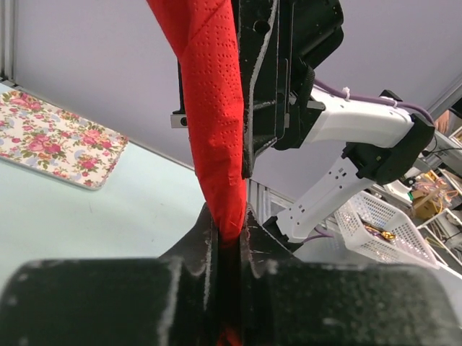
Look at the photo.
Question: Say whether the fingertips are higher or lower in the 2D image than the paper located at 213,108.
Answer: lower

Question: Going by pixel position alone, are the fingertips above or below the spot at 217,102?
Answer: below

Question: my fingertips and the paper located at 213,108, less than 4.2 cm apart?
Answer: nope

